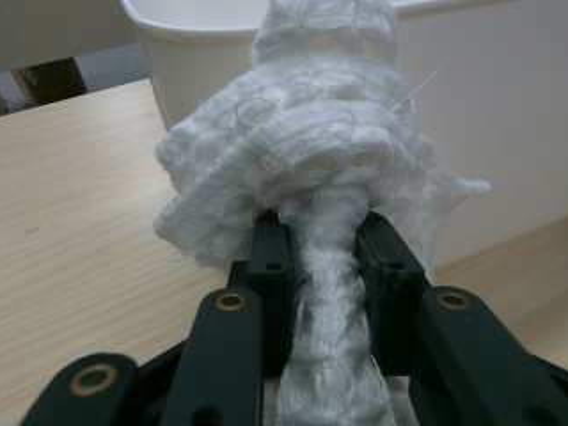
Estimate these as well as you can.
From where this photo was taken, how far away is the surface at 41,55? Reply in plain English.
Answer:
Approximately 54.9 in.
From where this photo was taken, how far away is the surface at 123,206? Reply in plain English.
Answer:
Approximately 11.0 in.
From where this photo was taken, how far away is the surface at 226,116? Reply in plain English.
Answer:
Approximately 3.7 in.
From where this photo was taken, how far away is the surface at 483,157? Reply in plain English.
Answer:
Approximately 6.7 in.
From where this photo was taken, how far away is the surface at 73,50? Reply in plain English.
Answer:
Approximately 56.3 in.
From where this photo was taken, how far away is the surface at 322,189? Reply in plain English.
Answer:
Approximately 3.6 in.
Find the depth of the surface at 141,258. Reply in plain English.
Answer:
Maybe 9.5 in.
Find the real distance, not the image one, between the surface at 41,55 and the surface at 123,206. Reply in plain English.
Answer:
Around 57.6 in, point to point.
